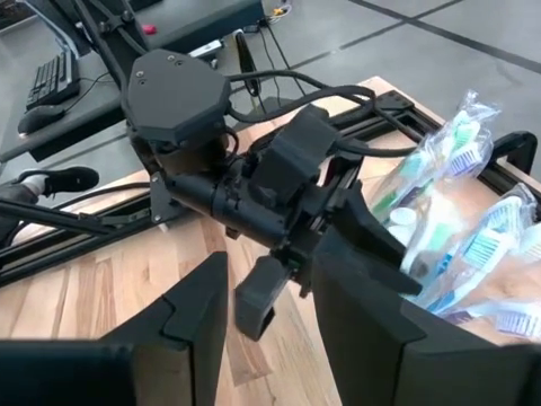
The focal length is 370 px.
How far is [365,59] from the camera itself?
2884mm

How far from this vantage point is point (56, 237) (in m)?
0.59

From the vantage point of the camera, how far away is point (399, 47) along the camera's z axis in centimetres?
286.7

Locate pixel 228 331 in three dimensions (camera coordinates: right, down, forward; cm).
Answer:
(-4.8, 14.5, 41.1)

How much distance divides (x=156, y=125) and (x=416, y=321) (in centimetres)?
18.3

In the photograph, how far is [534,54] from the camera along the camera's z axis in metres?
2.32

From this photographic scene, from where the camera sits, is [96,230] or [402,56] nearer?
[96,230]

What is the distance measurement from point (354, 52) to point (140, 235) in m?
2.91

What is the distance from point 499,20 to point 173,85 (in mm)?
3285

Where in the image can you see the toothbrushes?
[450, 214]

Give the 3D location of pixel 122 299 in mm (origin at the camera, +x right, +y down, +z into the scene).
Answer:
(-203, 132, 482)

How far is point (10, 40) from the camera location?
4.80 m

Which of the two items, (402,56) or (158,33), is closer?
(158,33)

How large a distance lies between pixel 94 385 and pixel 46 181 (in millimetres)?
1406

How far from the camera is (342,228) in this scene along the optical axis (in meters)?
0.28

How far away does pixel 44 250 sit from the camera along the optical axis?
582 mm

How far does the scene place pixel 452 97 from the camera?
2.23 metres

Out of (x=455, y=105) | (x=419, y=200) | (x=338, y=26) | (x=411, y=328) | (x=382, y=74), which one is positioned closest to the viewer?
(x=411, y=328)
